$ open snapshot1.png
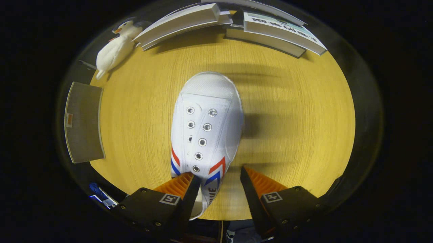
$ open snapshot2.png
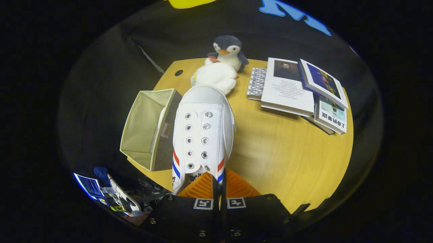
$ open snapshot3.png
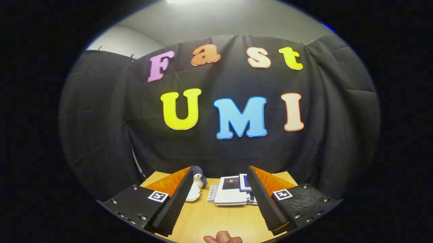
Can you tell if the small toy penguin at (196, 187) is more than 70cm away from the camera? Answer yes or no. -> No.
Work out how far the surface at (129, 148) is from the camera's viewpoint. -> It's about 85.4cm away.
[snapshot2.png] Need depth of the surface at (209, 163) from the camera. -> 11.7cm or so.
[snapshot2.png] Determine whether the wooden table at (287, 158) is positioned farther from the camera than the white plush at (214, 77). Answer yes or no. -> No.
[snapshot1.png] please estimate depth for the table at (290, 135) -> Looks like 13.9cm.
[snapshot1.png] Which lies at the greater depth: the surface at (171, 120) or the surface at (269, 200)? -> Farther: the surface at (171, 120)
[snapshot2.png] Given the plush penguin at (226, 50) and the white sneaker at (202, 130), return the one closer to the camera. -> The white sneaker is closest.
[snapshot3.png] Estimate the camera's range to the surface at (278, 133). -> 67.9cm.
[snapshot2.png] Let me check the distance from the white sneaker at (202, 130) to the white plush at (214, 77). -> roughly 27.8cm
